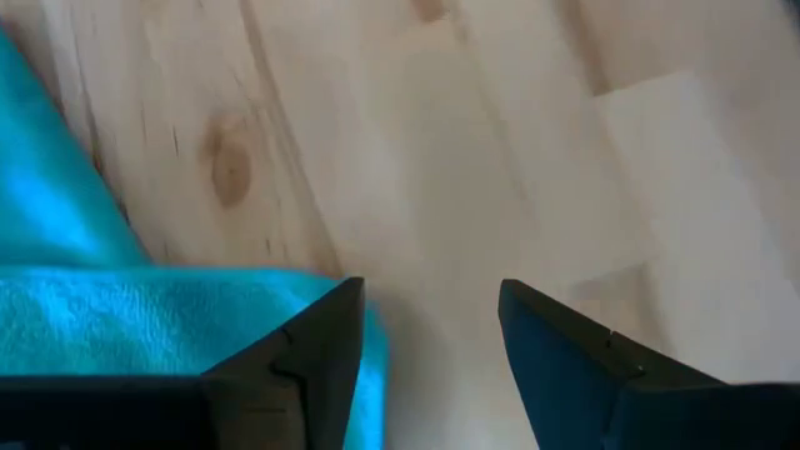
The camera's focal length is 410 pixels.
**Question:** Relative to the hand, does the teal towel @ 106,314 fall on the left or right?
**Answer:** Left

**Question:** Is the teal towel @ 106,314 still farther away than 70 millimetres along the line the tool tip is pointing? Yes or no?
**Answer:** No

